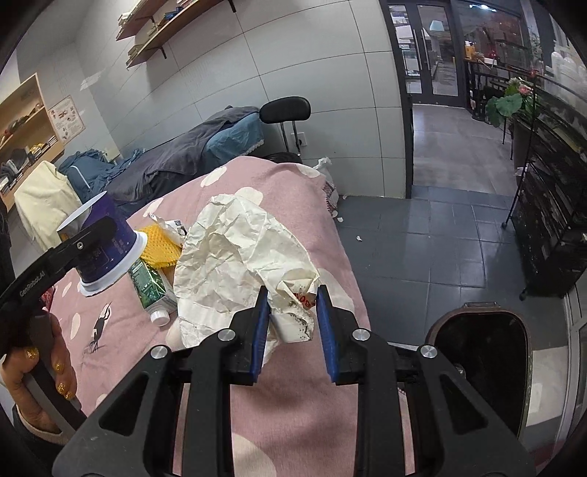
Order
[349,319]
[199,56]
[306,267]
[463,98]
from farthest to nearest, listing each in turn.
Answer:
[463,98] → [199,56] → [306,267] → [349,319]

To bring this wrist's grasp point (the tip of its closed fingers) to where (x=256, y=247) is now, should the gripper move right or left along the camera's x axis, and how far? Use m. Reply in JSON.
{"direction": "left", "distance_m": 0.022}

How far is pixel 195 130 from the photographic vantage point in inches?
33.88

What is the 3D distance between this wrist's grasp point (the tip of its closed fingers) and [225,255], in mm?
53

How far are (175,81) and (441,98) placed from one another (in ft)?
13.09

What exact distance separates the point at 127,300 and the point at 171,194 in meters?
0.29

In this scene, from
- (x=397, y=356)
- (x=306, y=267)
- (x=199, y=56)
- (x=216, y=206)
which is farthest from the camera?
(x=199, y=56)

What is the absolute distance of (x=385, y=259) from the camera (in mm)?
1024

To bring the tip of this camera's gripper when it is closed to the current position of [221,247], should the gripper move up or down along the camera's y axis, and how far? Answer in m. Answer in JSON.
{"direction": "up", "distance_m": 0.030}

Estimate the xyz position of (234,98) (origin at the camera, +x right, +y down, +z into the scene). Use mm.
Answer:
(-383, -875, 1199)

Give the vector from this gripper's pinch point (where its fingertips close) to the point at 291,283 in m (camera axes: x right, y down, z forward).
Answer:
(-0.003, -0.013, -0.015)

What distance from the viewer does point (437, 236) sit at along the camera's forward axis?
3.321 ft

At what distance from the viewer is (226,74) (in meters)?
1.07

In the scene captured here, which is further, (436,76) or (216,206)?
(436,76)

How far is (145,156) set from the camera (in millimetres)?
1644

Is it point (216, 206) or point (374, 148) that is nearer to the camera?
point (216, 206)

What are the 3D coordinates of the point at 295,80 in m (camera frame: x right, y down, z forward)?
(0.002, -0.839, 0.996)

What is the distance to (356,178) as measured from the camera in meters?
1.33

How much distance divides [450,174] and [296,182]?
182.3 centimetres

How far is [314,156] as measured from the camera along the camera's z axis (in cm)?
132.7

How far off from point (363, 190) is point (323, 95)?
634mm

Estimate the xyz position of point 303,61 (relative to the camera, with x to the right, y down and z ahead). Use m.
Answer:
(0.041, -0.900, 0.895)

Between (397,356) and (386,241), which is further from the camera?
(386,241)

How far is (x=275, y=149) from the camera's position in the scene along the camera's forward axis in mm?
1272

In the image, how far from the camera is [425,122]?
2424 millimetres

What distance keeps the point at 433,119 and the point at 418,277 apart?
2.83 meters

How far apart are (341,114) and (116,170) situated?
6.954 ft
